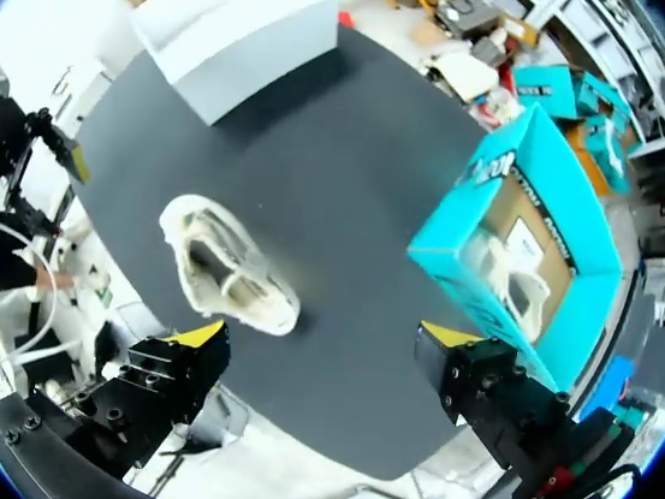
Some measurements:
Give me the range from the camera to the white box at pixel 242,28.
The camera is 24 cm from the white box at pixel 242,28.

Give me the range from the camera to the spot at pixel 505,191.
The camera is 39 cm from the spot at pixel 505,191.

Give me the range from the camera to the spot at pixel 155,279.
The camera is 37 cm from the spot at pixel 155,279.

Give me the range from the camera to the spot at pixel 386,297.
The camera is 39 cm from the spot at pixel 386,297.

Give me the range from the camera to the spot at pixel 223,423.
The camera is 81 cm from the spot at pixel 223,423.

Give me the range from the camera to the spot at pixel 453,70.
The camera is 97 cm from the spot at pixel 453,70.

